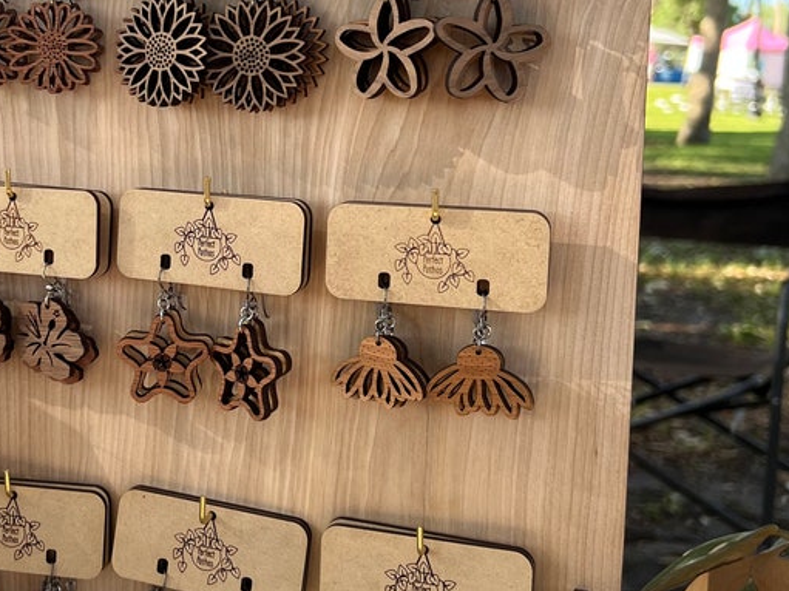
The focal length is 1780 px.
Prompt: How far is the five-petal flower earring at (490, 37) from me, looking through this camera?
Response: 0.684 meters.

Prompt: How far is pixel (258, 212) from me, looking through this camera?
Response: 0.724 meters.

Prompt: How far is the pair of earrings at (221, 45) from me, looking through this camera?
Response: 0.723 meters.

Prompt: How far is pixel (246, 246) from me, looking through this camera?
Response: 0.726 meters.

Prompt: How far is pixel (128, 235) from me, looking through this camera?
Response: 0.749 meters.

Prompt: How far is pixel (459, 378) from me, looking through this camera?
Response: 0.699 meters.

